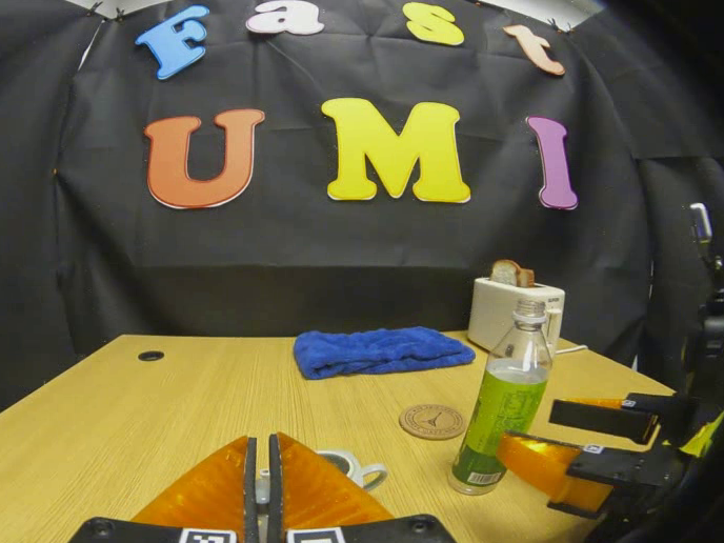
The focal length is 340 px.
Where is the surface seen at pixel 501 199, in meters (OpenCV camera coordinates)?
(0.359, -0.203, 0.777)

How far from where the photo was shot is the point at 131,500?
174 millimetres

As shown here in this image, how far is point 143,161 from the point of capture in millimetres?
673

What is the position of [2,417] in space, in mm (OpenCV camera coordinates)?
(-452, 216, 203)

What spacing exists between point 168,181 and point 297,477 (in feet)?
2.617

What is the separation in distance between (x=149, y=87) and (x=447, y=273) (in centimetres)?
97.4

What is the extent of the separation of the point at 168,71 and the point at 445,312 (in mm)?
1056

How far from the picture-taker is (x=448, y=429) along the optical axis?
0.375m

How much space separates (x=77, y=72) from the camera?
58.7cm

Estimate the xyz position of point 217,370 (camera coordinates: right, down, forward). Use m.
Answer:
(-0.241, 0.194, 0.512)

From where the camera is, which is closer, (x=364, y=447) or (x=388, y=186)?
(x=364, y=447)

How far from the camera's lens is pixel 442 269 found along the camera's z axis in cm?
75.9

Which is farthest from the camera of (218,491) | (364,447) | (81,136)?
(81,136)

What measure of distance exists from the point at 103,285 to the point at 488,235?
3.150ft

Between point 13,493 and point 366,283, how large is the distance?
730 millimetres

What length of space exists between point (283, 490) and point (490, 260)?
0.776m

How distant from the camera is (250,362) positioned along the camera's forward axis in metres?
0.565

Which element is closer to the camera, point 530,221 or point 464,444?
point 464,444

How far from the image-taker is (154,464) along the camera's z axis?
9.33 inches

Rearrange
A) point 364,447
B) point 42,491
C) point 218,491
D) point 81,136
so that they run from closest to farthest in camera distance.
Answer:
1. point 218,491
2. point 42,491
3. point 364,447
4. point 81,136

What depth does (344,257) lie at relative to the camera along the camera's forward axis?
0.731m

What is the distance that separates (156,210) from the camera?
2.205ft
